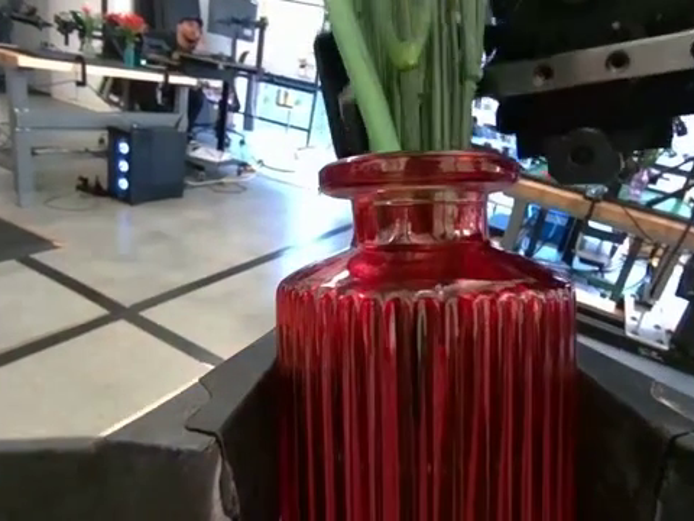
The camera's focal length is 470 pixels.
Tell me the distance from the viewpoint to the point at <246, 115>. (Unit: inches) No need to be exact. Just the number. 200
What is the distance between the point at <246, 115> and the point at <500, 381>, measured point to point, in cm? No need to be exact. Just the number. 536
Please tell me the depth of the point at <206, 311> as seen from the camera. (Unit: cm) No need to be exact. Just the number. 217
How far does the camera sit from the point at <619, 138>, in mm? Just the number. 137
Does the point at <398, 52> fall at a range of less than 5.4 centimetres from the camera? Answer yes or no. No.
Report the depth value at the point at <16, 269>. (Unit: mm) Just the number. 2206
